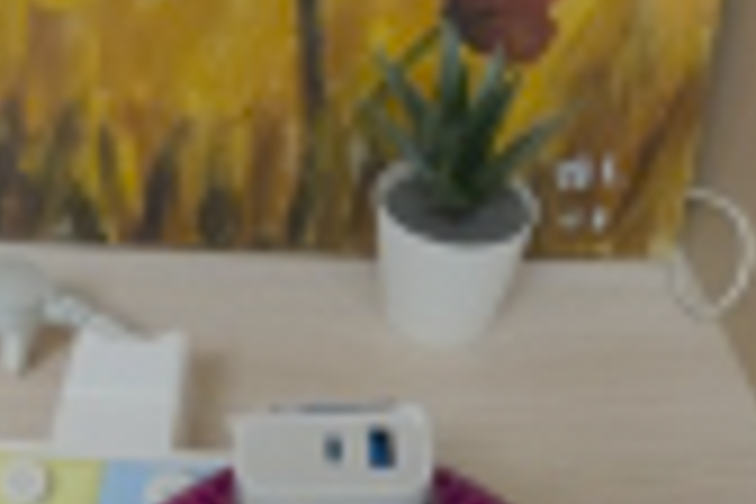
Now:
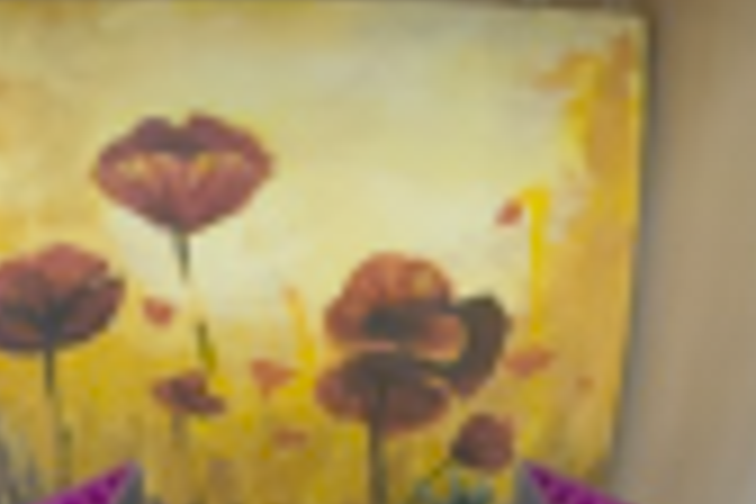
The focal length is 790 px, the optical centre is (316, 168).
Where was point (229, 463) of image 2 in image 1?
[59, 21]
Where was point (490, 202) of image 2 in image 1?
out of view
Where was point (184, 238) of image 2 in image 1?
out of view
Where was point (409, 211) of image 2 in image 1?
out of view
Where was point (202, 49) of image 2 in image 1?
out of view
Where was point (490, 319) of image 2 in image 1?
out of view
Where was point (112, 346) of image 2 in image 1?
out of view
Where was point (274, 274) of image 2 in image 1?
out of view
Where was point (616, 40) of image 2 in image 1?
out of view
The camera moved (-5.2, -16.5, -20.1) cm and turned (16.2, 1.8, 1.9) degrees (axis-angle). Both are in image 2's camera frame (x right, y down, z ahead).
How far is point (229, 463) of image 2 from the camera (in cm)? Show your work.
Match in image 1: (59, 21)
Lens distortion: too large to triangulate
Estimated depth ≈ 49.4 cm
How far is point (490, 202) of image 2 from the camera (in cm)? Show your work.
Match in image 1: out of view, so can't triangulate
Estimated depth ≈ 48.0 cm
